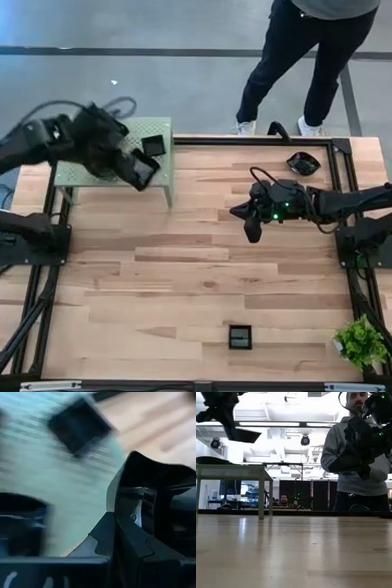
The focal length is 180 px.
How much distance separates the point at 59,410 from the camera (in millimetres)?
210

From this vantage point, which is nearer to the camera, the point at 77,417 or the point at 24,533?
the point at 24,533

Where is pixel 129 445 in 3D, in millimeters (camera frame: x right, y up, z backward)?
(75, 107, -420)

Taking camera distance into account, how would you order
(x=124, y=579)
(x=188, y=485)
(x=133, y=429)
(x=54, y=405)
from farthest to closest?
1. (x=133, y=429)
2. (x=54, y=405)
3. (x=188, y=485)
4. (x=124, y=579)

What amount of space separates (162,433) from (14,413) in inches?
14.28

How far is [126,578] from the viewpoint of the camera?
0.078 metres

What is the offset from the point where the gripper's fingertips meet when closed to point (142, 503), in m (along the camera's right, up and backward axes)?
(0.028, 0.008, -0.047)

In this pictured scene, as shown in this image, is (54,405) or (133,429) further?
(133,429)

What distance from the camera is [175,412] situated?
478 millimetres

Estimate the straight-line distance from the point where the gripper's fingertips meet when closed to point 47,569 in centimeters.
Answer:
7.8

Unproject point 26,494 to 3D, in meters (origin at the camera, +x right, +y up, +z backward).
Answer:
(-0.078, -0.005, -0.194)

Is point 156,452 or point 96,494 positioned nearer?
point 96,494

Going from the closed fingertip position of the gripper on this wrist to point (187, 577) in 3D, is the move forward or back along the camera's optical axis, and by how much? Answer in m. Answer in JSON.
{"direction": "back", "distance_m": 0.073}

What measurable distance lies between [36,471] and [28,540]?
3.04 inches

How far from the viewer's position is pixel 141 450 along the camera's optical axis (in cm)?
42.5

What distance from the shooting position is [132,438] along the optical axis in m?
0.426

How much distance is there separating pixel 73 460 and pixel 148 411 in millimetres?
333

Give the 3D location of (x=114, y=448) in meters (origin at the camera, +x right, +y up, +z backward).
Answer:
(0.022, 0.055, -0.236)

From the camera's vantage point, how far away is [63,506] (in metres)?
0.202

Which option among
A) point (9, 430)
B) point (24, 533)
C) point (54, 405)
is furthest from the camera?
point (54, 405)

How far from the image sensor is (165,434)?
0.454 metres

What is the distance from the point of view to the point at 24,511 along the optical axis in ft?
0.586

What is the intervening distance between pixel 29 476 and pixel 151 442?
33.4 centimetres

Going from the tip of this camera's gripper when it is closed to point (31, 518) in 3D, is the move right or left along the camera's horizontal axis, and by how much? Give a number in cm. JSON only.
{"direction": "left", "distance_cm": 7.9}

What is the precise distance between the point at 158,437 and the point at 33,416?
329mm

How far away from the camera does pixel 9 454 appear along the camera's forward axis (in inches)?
7.90
